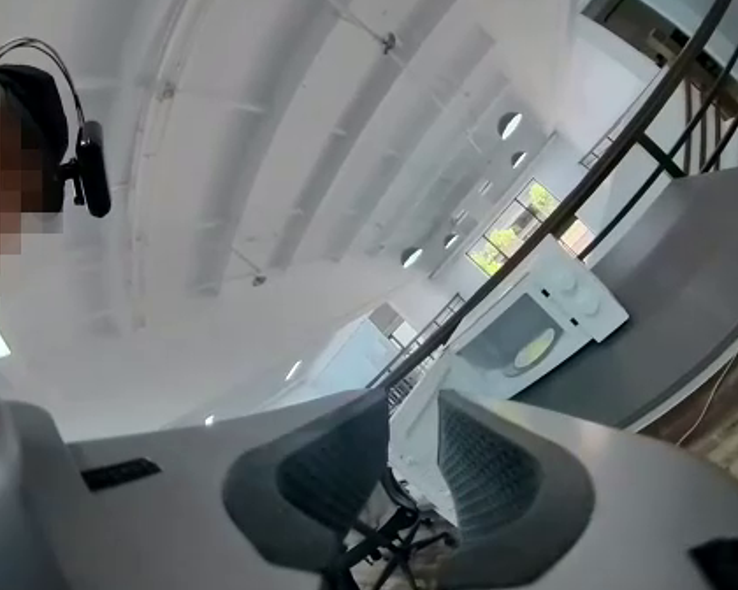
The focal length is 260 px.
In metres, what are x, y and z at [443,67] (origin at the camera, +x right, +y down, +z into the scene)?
(1.035, -3.446, 3.080)

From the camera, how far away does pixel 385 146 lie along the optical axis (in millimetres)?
3961

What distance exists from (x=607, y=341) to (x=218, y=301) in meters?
4.561

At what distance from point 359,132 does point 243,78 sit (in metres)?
1.873

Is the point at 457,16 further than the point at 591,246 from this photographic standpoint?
Yes

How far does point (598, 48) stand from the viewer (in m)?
1.759

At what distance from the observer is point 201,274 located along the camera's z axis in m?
3.596

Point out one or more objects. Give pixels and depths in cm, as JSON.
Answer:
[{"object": "plate", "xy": [535, 350], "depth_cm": 68.2}]

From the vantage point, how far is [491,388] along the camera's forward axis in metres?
0.741

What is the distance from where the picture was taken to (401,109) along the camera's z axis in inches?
136.02

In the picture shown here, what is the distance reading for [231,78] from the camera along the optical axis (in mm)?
1821

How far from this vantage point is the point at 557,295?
525mm

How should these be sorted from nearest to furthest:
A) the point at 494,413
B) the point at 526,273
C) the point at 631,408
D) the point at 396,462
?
the point at 494,413
the point at 631,408
the point at 396,462
the point at 526,273

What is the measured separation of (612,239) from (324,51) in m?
2.983

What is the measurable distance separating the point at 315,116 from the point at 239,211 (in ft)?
4.899

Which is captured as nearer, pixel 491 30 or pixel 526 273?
pixel 526 273

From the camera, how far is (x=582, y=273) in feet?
1.561

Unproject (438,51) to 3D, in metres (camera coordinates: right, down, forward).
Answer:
(0.877, -3.440, 2.781)
